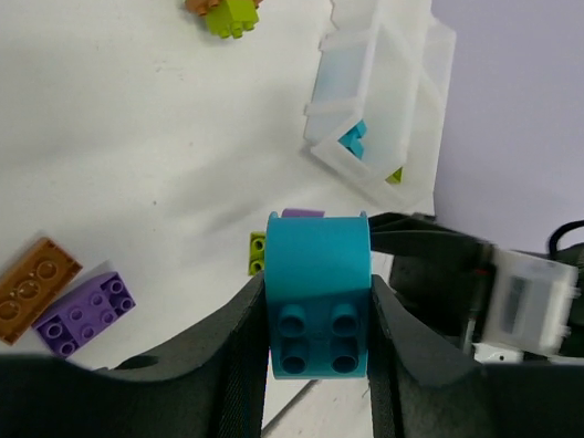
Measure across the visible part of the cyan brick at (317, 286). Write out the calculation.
True size ≈ 5.0 cm
Edges: (317, 217), (317, 378)
Size in pixels = 378 - 217 = 161 px
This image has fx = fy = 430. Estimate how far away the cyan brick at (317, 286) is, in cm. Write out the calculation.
Depth = focal length × true size / size in pixels = 430 × 5.0 / 161 = 13.4 cm
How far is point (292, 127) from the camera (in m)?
0.499
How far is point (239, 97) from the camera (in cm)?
42.8
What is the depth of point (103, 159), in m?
0.319
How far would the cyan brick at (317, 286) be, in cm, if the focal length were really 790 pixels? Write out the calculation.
Depth = focal length × true size / size in pixels = 790 × 5.0 / 161 = 24.5 cm
